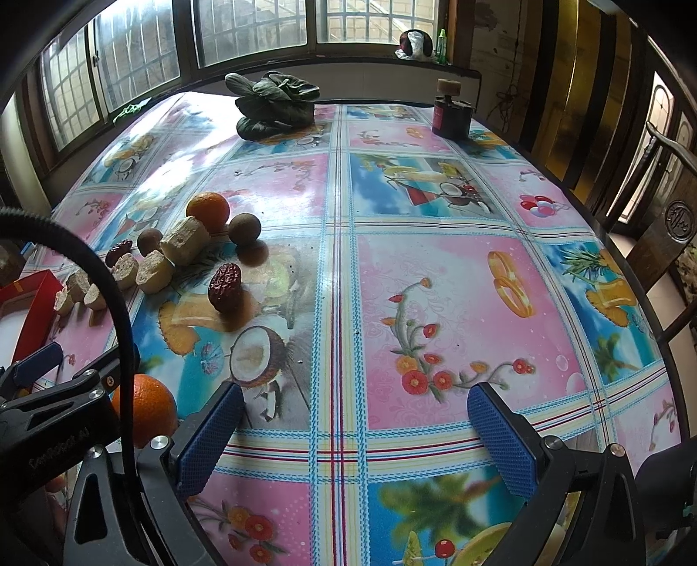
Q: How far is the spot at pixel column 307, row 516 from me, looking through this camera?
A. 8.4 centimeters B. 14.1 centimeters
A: A. 8.4 centimeters
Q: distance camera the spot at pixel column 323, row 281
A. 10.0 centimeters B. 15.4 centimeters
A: B. 15.4 centimeters
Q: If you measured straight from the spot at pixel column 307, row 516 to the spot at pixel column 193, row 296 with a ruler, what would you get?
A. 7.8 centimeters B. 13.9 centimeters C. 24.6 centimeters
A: B. 13.9 centimeters
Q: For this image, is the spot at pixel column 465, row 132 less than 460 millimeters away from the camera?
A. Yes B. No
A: A. Yes
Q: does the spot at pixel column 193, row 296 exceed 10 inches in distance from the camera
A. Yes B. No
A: B. No
